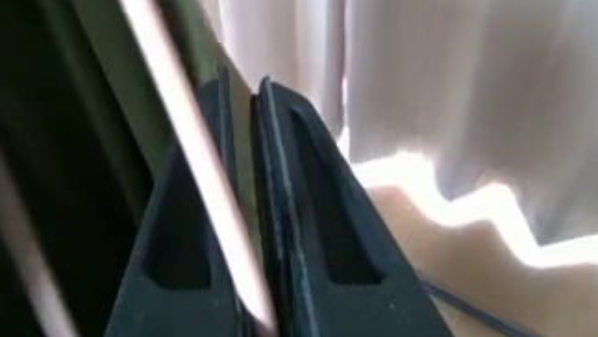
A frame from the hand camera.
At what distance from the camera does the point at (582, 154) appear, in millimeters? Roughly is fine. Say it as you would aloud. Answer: Nine hundred thirty-three millimetres
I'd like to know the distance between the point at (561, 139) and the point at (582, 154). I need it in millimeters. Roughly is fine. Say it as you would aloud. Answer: Thirty-five millimetres
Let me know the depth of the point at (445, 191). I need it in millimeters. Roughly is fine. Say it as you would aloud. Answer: One thousand one hundred eighty-two millimetres
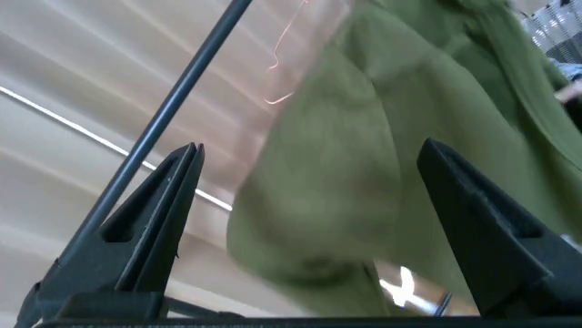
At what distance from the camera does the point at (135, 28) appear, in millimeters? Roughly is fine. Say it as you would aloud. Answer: Five hundred fifty millimetres
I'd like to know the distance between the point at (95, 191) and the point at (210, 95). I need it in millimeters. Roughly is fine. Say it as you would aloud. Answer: Two hundred ninety-nine millimetres
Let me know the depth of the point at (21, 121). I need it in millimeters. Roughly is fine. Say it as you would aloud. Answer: Five hundred four millimetres
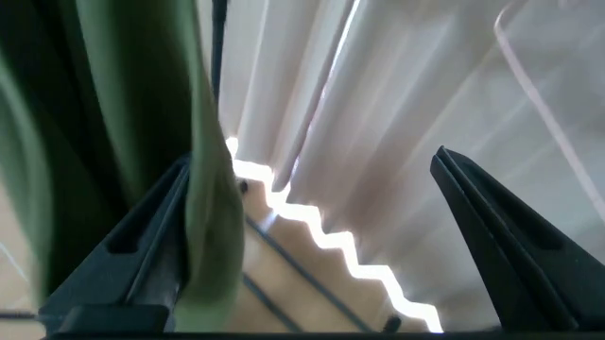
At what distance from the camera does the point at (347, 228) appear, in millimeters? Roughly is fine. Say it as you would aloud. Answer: One thousand ninety-four millimetres
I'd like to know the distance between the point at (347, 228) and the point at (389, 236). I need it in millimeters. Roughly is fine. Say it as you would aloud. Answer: One hundred seventy millimetres
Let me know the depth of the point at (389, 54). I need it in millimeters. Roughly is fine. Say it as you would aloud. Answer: Six hundred twenty-one millimetres
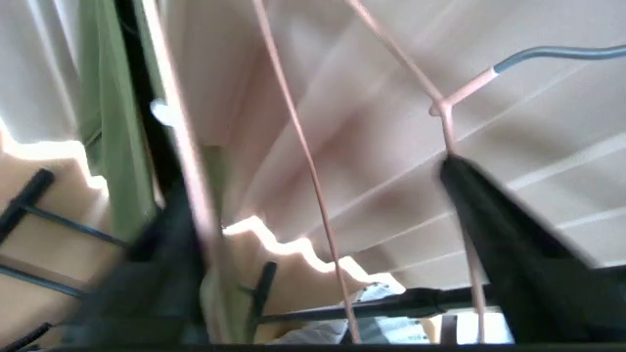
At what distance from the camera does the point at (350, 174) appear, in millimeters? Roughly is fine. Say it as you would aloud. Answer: Six hundred forty-one millimetres
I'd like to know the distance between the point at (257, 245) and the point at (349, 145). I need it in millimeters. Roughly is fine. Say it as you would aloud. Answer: Six hundred seventy-two millimetres
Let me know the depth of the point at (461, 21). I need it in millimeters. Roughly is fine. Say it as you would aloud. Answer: Three hundred twenty-eight millimetres
